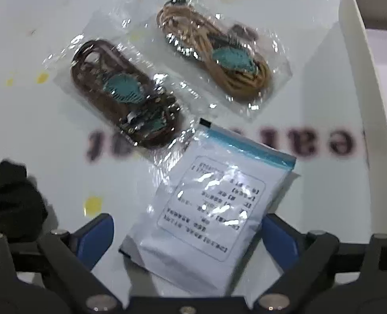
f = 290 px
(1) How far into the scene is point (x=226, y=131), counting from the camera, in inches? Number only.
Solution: 7.3
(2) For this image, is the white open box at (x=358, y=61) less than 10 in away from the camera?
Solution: yes
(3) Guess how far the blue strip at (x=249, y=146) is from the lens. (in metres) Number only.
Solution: 0.180
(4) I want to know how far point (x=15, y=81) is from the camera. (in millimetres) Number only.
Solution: 265
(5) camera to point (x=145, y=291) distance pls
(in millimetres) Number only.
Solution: 161
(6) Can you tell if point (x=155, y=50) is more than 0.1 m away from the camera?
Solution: yes
